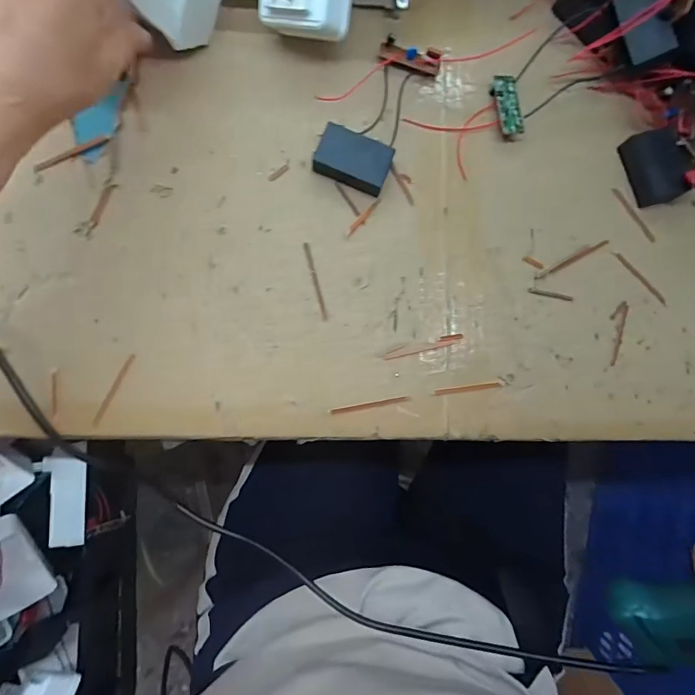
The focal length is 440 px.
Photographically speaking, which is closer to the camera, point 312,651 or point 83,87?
point 83,87

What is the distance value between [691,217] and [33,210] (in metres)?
0.451

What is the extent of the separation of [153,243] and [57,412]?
0.383 feet

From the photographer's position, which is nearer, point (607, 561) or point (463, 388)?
point (463, 388)

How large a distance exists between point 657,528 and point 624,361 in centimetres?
21.9

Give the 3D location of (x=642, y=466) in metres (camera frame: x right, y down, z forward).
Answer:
(0.274, 0.109, 0.417)

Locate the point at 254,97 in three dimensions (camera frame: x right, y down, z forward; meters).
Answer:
(-0.063, -0.170, 0.296)

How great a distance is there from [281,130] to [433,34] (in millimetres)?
140

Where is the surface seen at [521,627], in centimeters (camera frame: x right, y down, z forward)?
(14.3, 22.9, 37.4)

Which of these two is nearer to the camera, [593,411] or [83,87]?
[83,87]

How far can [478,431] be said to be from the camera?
29.0cm

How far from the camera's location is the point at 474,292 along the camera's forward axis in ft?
0.978

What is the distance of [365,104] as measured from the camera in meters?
0.293

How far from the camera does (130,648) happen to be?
0.538 meters

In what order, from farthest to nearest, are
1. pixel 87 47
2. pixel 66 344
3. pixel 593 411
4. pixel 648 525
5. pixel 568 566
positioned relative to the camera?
pixel 568 566, pixel 648 525, pixel 593 411, pixel 66 344, pixel 87 47

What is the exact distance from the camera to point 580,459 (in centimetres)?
47.3

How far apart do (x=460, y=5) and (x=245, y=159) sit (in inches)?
8.04

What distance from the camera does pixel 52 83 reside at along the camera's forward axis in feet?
0.620

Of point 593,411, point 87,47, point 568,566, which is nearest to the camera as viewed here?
point 87,47

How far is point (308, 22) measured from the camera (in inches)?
10.42

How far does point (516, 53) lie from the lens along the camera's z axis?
0.299 meters

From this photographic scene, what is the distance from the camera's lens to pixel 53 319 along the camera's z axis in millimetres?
271

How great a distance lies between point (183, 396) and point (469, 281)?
0.653 feet
